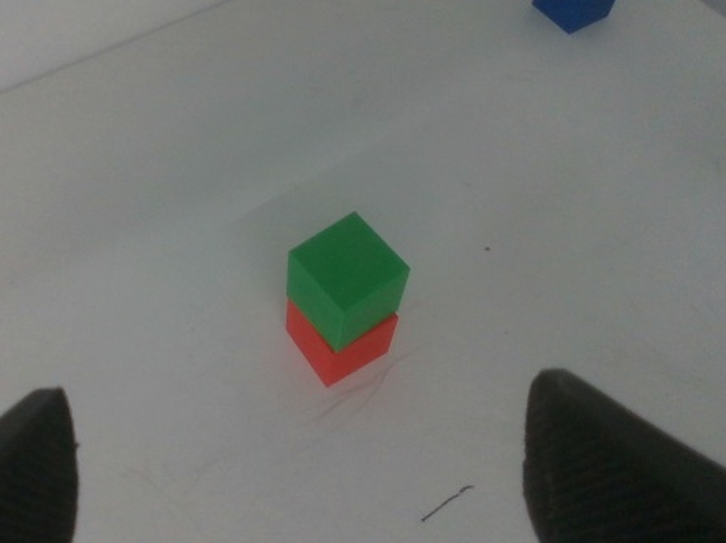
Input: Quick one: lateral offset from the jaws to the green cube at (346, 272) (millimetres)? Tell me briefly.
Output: Something like 31 millimetres to the right.
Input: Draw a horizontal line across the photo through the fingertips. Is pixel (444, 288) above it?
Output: Yes.
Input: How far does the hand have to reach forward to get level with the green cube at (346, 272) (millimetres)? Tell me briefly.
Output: Looks like 276 millimetres.
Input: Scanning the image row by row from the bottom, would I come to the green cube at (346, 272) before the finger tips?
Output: No.
